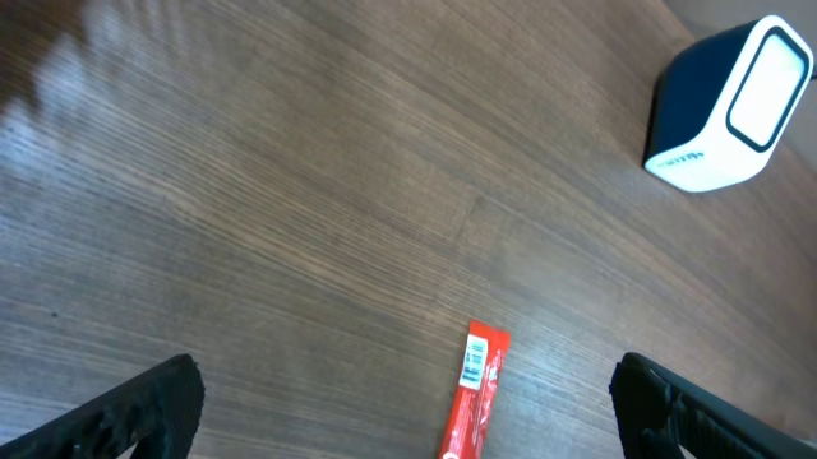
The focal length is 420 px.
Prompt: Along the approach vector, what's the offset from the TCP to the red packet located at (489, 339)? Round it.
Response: 0.15 metres or so.

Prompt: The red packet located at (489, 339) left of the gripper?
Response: no

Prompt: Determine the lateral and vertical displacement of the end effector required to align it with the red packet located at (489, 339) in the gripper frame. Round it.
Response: Move 0.06 metres to the right and 0.12 metres down.

